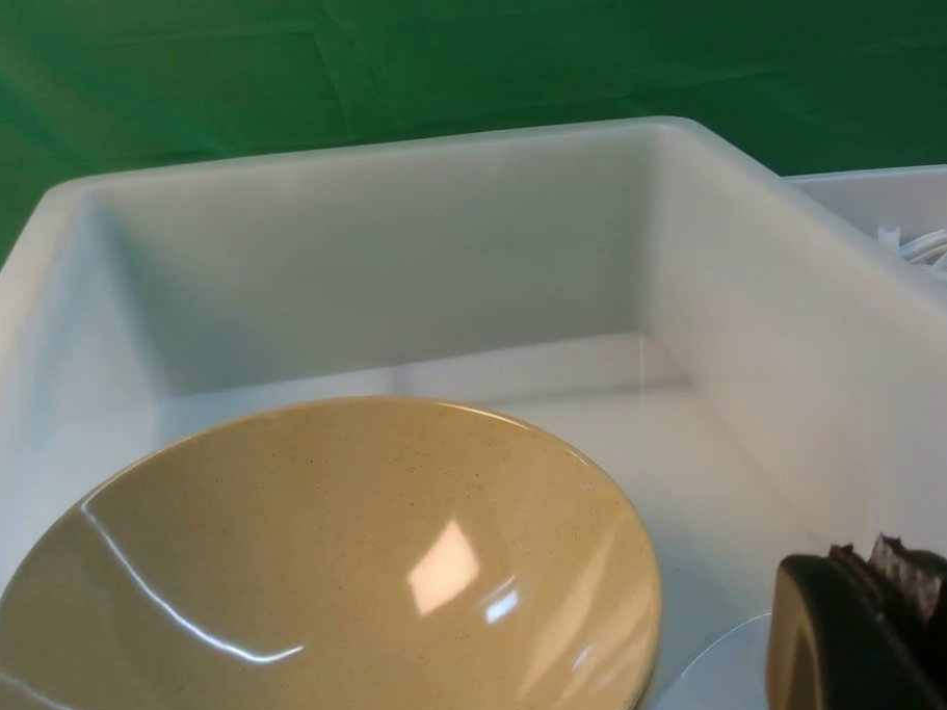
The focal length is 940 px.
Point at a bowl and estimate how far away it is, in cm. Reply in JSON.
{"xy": [331, 581], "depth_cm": 41.3}
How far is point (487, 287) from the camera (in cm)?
62.3
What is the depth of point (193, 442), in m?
0.404
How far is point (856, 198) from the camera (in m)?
0.696
